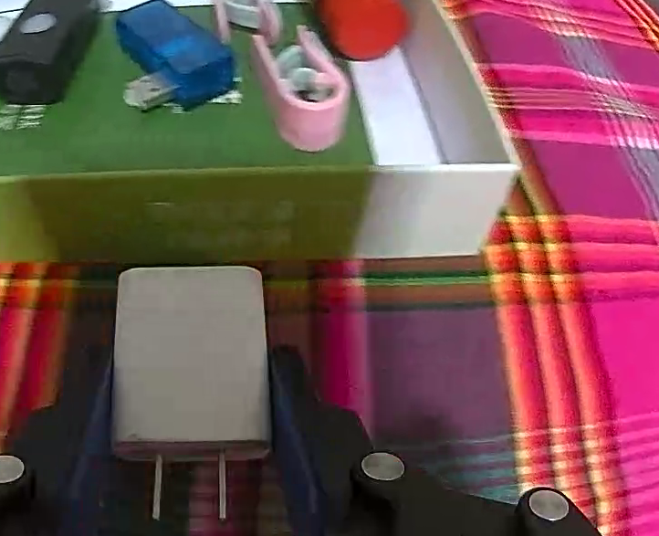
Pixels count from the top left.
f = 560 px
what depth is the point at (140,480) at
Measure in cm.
11.3 cm, roughly.
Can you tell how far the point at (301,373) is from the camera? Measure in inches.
I'd say 4.3 in.
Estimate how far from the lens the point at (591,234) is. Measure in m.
0.164 m, roughly.
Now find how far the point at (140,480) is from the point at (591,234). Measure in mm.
It comes to 145 mm.
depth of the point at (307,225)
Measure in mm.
About 134 mm from the camera.
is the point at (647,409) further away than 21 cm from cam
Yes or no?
No
